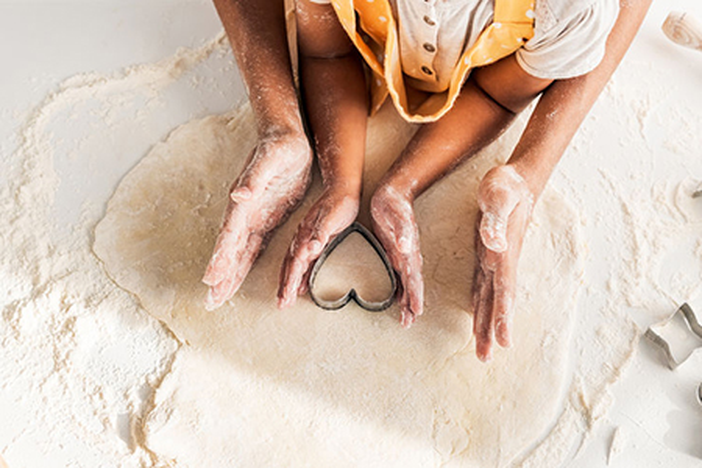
The distance of pixel (69, 47) from the metal cookie cutter @ (353, 290) is about 39.4 centimeters.
In this photo, of pixel (69, 47) and the metal cookie cutter @ (353, 290), the more distant one is pixel (69, 47).
Pixel (222, 155) is at a depth of 96.8 centimeters.
Straight-line distance, pixel (222, 155) to pixel (610, 203): 36.7 centimeters.
The distance from the camera to pixel (610, 203) is 97.8 centimeters.
